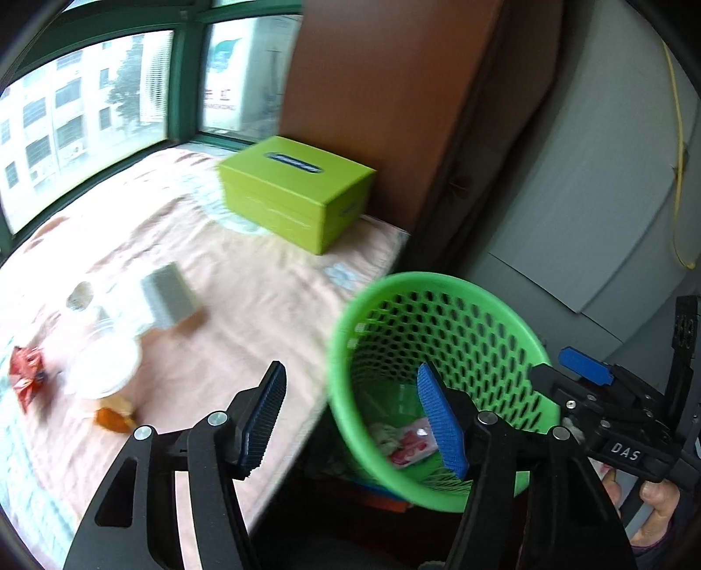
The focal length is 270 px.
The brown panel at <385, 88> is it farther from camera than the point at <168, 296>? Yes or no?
Yes.
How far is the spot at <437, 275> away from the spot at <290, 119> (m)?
Approximately 0.371 m.
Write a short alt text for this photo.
Gripper jaws near a pale pink cloth and a green plastic basket by a window.
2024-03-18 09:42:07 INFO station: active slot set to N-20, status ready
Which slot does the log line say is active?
N-20
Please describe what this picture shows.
A black gripper with blue pads is in front of a cloth-covered surface with a green box and some small items on it, next to a green basket with holes, while a hand holds another gripper at the right.
